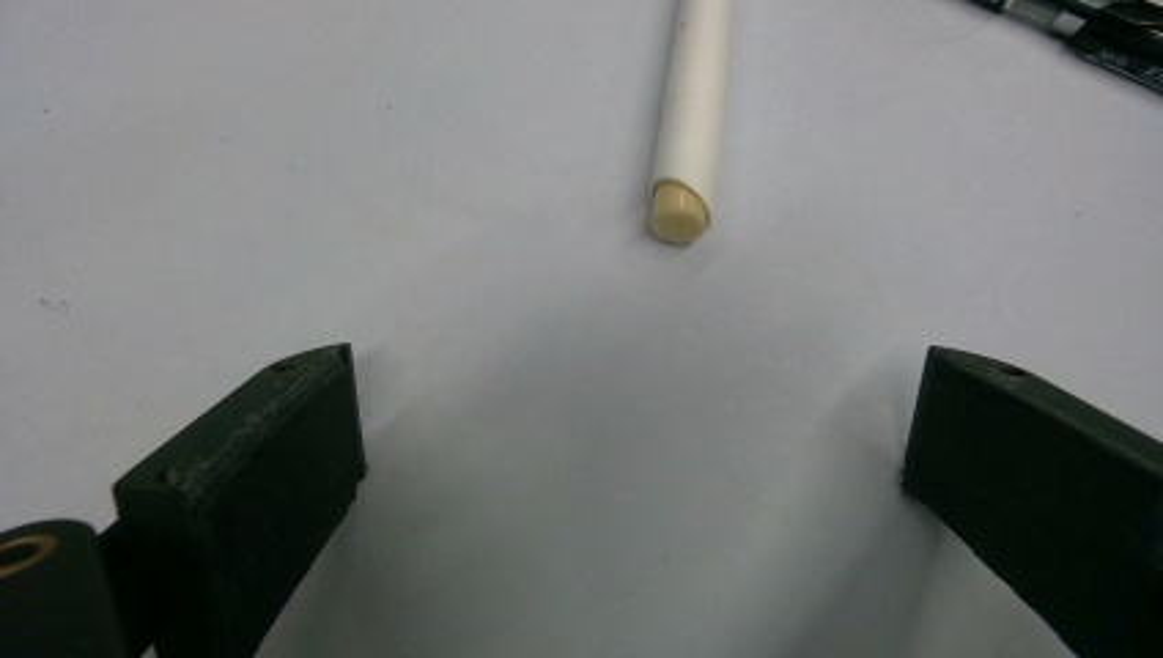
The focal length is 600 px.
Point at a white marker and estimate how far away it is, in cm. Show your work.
Location: (692, 116)
Edges: (660, 117), (723, 125)
Size in the image = √((723 − 660)² + (125 − 117)²) = 64 px
Actual size ≈ 1.3 cm
Depth = focal length × actual size ÷ size in the image = 600 × 1.3 ÷ 64 = 12.2 cm
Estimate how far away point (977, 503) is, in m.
0.07
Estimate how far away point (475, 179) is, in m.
0.13
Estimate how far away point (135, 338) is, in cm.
11.2
